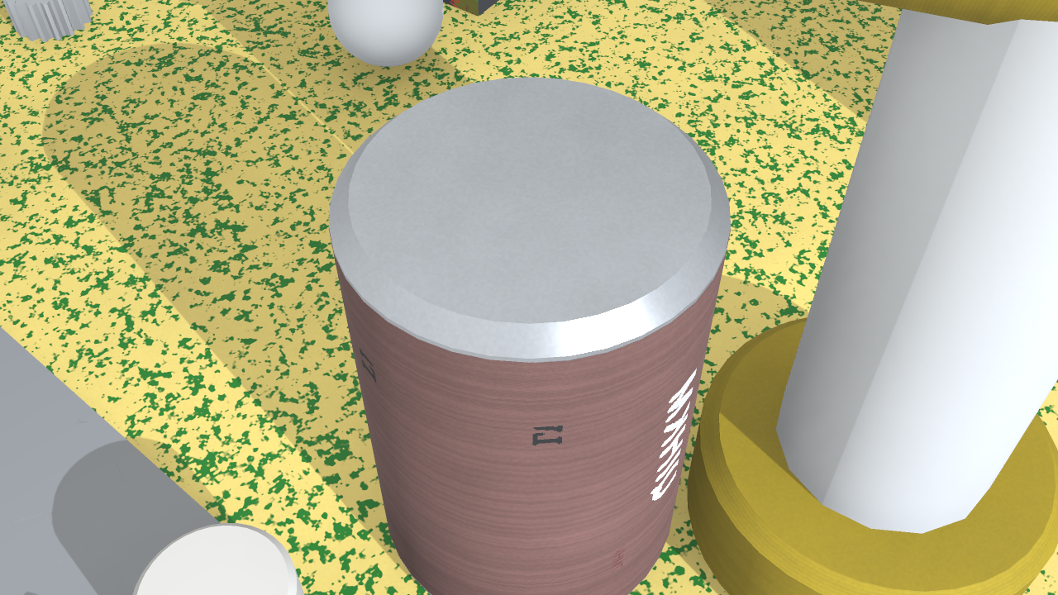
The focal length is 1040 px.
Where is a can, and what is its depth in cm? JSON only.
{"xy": [529, 329], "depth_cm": 16.7}
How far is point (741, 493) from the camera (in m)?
0.232
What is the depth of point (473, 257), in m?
0.177
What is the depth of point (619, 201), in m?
0.186
